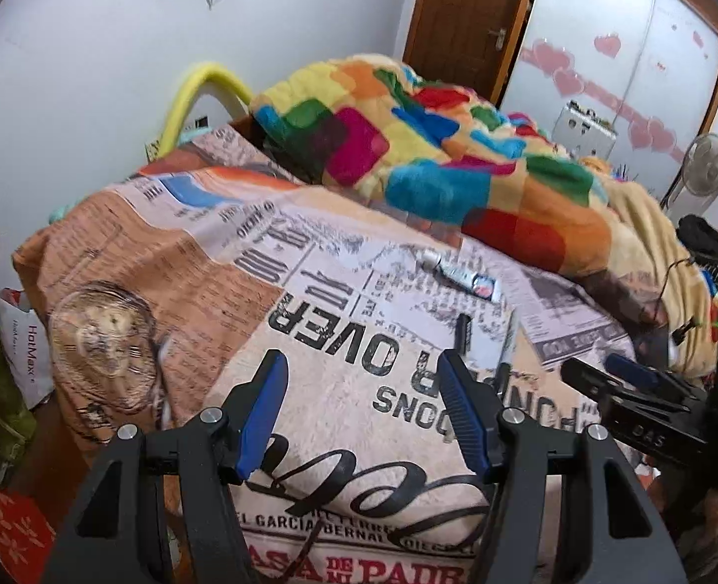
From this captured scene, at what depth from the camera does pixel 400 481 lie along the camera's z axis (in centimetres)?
19.6

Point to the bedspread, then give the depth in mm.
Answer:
[313,406], 225 mm

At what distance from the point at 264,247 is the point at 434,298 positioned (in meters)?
0.189

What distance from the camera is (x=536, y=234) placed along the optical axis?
0.408 meters

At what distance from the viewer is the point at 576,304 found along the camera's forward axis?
33.9cm

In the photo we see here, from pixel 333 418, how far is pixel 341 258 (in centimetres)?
17.0

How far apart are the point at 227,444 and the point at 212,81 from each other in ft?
4.436

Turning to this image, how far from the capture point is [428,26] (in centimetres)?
183.8

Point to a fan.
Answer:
(705, 167)

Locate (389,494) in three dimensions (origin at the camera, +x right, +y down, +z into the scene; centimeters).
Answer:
(2.2, 15.0, 19.0)

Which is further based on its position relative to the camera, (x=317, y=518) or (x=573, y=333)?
(x=573, y=333)

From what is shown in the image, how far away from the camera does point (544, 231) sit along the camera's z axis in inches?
15.89

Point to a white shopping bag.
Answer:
[20, 341]

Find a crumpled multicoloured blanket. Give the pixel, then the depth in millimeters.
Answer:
(437, 157), 534 millimeters

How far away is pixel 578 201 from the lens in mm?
411

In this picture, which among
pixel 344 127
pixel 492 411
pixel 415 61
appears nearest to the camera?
pixel 492 411

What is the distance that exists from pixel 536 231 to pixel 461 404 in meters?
0.424

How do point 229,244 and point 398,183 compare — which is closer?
point 229,244

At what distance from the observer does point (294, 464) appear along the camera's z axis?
19.8 centimetres

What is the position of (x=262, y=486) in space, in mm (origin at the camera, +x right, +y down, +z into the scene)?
(-76, 154, 198)

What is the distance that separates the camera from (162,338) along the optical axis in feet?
0.772
